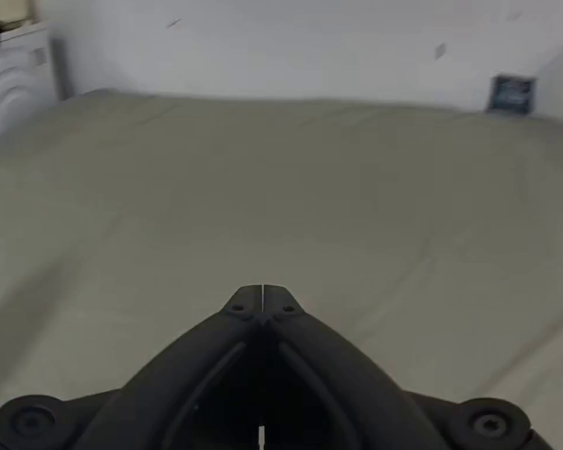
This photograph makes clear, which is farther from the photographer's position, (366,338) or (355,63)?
(355,63)

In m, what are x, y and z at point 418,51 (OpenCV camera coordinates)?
(0.478, -0.564, 0.952)

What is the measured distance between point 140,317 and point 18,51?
1254 millimetres

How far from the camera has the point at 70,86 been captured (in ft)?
4.282

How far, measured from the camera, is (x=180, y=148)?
74.6 cm

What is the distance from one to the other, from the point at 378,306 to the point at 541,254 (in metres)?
0.297

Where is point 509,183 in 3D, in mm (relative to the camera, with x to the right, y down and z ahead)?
(480, -61, 593)

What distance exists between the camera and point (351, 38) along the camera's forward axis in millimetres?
970

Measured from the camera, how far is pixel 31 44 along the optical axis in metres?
0.949

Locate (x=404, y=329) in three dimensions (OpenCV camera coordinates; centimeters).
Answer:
(14.6, 13.1, 37.9)

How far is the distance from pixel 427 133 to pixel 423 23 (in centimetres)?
43.0

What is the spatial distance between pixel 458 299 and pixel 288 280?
228 millimetres

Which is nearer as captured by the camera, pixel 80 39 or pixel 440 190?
pixel 440 190

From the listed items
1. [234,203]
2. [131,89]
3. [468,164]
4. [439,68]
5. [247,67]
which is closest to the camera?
[234,203]

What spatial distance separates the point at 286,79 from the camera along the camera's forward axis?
1103 mm

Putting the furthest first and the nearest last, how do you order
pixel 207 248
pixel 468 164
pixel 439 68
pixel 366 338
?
pixel 439 68 → pixel 468 164 → pixel 207 248 → pixel 366 338

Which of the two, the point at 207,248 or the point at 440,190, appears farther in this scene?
the point at 440,190

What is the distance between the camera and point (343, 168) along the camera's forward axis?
26.31 inches

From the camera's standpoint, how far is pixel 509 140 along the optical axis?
757mm

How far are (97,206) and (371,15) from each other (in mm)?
985

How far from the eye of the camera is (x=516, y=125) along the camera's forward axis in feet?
2.768

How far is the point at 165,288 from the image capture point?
427mm

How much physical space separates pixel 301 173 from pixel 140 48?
97.7 centimetres
